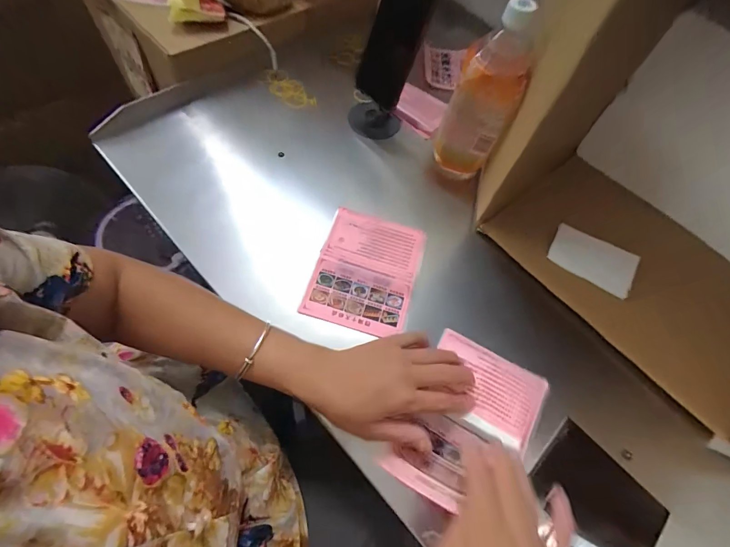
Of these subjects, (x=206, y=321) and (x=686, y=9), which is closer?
(x=206, y=321)

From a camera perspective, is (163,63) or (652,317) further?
(163,63)

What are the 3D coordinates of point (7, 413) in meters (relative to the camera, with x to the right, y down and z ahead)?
(-0.169, 0.066, 0.164)

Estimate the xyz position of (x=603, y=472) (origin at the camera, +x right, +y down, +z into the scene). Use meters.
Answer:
(0.298, 0.249, 0.433)

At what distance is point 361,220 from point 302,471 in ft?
1.04

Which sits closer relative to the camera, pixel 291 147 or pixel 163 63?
pixel 163 63

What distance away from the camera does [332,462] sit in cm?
42.7

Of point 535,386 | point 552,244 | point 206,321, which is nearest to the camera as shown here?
point 206,321

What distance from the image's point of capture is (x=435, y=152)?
511mm

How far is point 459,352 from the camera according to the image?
0.38 metres

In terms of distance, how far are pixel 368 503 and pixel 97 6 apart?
32.89 inches

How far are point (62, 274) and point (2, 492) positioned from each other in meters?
0.15

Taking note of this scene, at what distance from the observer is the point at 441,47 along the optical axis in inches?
24.44

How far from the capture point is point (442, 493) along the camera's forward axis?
12.42 inches

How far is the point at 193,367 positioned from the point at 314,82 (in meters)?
0.74

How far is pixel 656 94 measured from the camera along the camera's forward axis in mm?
465

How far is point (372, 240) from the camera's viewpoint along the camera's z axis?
0.44 metres

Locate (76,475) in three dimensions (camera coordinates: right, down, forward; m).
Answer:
(-0.147, 0.103, 0.176)

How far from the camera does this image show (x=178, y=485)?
0.23m

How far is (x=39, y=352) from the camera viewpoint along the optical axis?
0.642 ft

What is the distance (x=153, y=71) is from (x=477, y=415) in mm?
660

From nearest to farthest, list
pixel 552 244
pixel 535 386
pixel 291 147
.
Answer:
pixel 535 386 → pixel 552 244 → pixel 291 147

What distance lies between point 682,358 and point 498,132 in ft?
1.13
